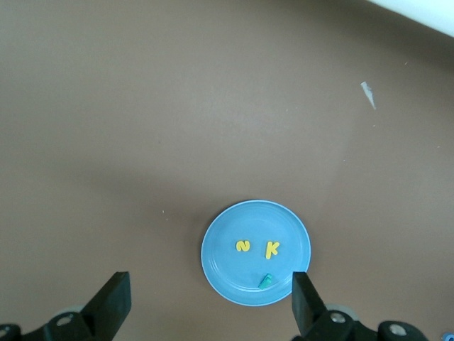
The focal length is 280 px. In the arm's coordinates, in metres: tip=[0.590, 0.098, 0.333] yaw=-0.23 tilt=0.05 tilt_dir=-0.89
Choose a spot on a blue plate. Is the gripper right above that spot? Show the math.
Blue plate: pixel (250, 268)
Going straight down, the gripper lands at: (216, 185)
Offset right in the picture ≈ 0.059 m
Offset up in the picture ≈ -0.158 m
Picture right, in the arm's axes = (cos(yaw), sin(yaw)) = (cos(-0.23), sin(-0.23)) = (0.974, -0.228)
Picture up, in the arm's axes = (-sin(yaw), cos(yaw)) = (0.228, 0.974)
Move = offset right × picture right + offset up × picture up = 0.059 × (0.974, -0.228) + (-0.158) × (0.228, 0.974) = (0.021, -0.167) m
Goal = tip + move = (0.590, 0.098) + (0.021, -0.167) = (0.611, -0.069) m
Length of the move = √(0.021² + (-0.167)²) = 0.168 m
Lined up (within 0.02 m)? 0.168 ≥ 0.02, so no
